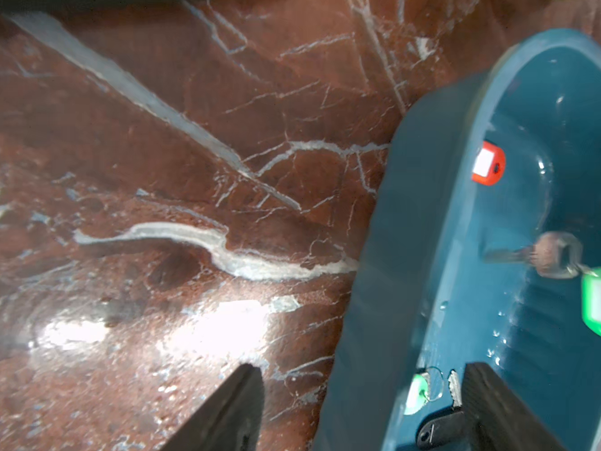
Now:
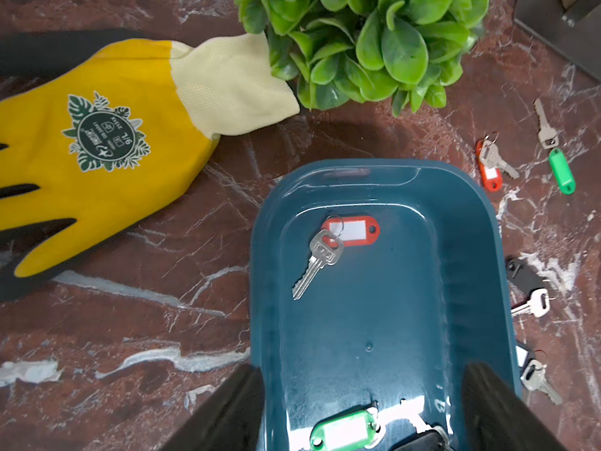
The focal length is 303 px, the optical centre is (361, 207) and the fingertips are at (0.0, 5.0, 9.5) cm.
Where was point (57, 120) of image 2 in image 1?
out of view
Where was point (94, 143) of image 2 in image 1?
out of view
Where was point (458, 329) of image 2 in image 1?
[528, 313]
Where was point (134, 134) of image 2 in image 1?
out of view
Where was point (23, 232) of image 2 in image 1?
out of view
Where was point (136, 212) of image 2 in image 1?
out of view
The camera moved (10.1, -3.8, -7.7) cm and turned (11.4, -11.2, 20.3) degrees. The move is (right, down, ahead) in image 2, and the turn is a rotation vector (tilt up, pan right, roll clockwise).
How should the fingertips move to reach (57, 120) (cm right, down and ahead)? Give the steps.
In image 1: out of view, so can't triangulate
Depth ≈ 17.4 cm
Right of the camera ≈ -17.5 cm
Down from the camera ≈ -4.7 cm
From the fingertips = (right, down, depth) - fingertips = (-17.5, -4.7, 17.4) - (0.0, 5.0, 9.5) = (-17.5, -9.7, 7.9) cm
Would closing now pinch that exact spot? no
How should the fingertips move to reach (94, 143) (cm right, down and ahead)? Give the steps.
In image 1: out of view, so can't triangulate
Depth ≈ 18.2 cm
Right of the camera ≈ -16.1 cm
Down from the camera ≈ -3.6 cm
From the fingertips = (right, down, depth) - fingertips = (-16.1, -3.6, 18.2) - (0.0, 5.0, 9.5) = (-16.1, -8.6, 8.7) cm
Would closing now pinch that exact spot? no
